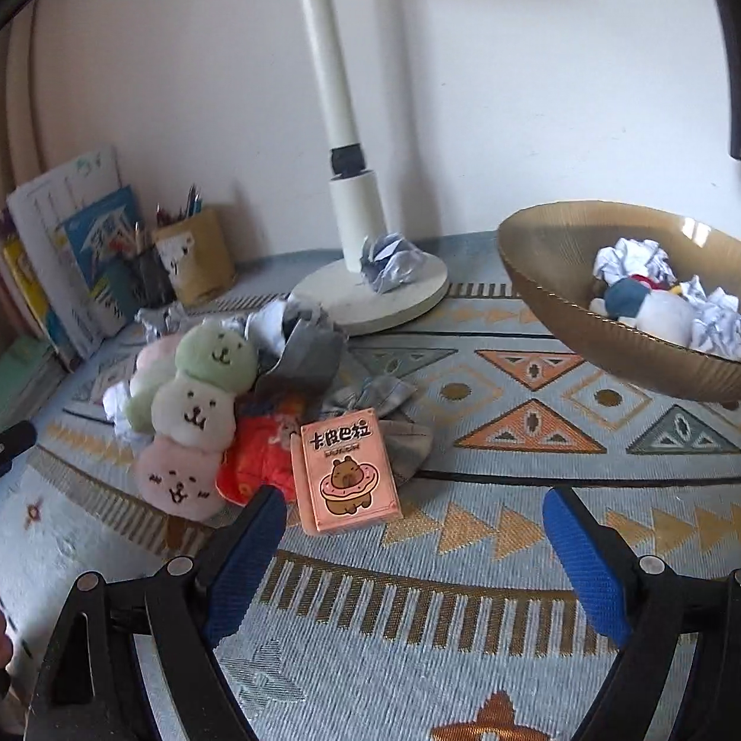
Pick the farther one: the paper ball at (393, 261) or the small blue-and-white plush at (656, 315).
Comparing the paper ball at (393, 261) with the small blue-and-white plush at (656, 315), the object at greater depth is the paper ball.
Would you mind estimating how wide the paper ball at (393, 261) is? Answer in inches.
The paper ball at (393, 261) has a width of 2.1 in.
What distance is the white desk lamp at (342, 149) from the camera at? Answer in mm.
The estimated depth of the white desk lamp at (342, 149) from the camera is 283 mm.
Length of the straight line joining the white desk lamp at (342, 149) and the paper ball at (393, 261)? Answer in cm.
In the real scene, the white desk lamp at (342, 149) and the paper ball at (393, 261) are separated by 12.6 cm, point to point.
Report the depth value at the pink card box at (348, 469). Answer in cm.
In camera coordinates, the pink card box at (348, 469) has a depth of 16.7 cm.
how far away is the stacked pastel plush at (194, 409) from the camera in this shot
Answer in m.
The stacked pastel plush at (194, 409) has a depth from the camera of 0.167 m.
